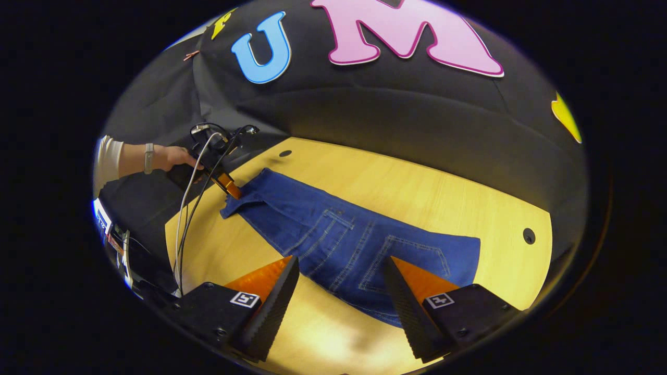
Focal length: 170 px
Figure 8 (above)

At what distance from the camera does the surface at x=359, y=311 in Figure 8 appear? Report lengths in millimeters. 192 millimeters
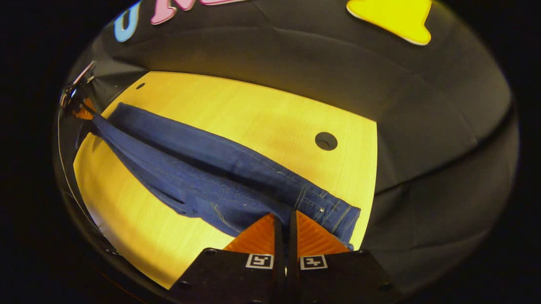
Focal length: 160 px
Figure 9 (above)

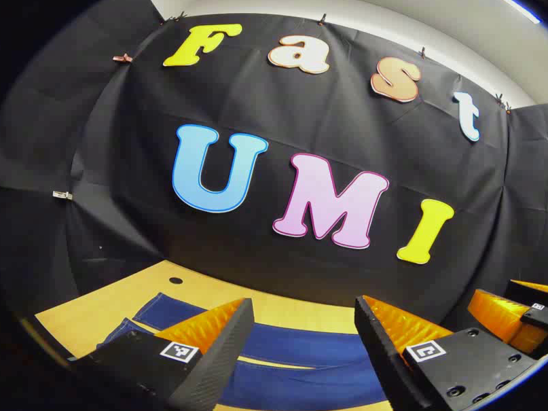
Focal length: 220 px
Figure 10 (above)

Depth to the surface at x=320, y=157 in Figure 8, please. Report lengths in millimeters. 577 millimeters
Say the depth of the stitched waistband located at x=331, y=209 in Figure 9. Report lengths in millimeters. 261 millimeters
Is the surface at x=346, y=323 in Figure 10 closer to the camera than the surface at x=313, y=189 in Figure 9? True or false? False
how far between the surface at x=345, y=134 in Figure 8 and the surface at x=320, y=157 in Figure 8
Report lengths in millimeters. 126 millimeters
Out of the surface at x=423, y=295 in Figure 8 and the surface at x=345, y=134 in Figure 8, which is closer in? The surface at x=423, y=295 in Figure 8
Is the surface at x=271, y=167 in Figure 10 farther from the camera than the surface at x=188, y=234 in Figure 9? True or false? True
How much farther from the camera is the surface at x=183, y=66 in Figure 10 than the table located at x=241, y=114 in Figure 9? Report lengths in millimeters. 254 millimeters
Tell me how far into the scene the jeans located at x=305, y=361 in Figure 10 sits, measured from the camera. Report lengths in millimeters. 433 millimeters
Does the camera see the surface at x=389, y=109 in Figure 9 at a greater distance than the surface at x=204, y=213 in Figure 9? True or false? True
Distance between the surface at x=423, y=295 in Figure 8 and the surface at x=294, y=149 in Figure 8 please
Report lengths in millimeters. 684 millimeters
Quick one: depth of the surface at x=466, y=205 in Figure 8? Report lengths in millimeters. 308 millimeters
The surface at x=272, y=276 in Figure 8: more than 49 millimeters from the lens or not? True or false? True
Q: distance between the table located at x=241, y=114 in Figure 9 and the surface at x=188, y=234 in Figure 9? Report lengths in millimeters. 350 millimeters
